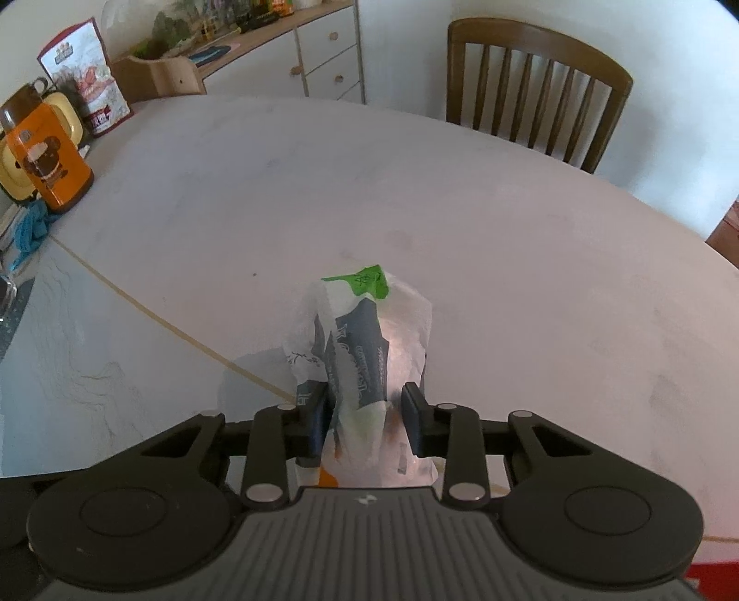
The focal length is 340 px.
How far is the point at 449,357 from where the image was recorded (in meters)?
0.20

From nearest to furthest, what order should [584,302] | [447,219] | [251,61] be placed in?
[584,302] → [447,219] → [251,61]

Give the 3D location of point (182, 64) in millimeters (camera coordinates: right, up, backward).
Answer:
(-308, 409, -409)

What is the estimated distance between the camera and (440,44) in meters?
0.75

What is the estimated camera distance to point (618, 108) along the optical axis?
0.54 meters

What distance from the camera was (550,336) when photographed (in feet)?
0.67

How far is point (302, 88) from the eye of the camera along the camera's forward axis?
2.298 feet

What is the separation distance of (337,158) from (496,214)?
0.506ft

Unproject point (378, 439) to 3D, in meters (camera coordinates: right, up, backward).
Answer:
(0.004, -0.045, -0.114)

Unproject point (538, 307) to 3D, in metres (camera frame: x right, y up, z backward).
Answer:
(0.117, 0.001, -0.214)

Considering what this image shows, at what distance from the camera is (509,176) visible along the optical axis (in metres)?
0.28

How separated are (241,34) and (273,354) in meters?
0.75

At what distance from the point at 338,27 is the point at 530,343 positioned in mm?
939

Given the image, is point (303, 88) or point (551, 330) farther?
point (303, 88)

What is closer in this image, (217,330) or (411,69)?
(217,330)

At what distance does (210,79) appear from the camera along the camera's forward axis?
0.46 m

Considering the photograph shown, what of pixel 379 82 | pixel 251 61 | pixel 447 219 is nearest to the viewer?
pixel 447 219

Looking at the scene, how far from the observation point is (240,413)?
0.630 feet

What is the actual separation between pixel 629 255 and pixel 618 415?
0.468ft

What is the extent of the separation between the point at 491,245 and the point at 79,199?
50.6cm

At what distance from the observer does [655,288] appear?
0.696 ft

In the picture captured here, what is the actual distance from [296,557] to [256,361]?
0.18m
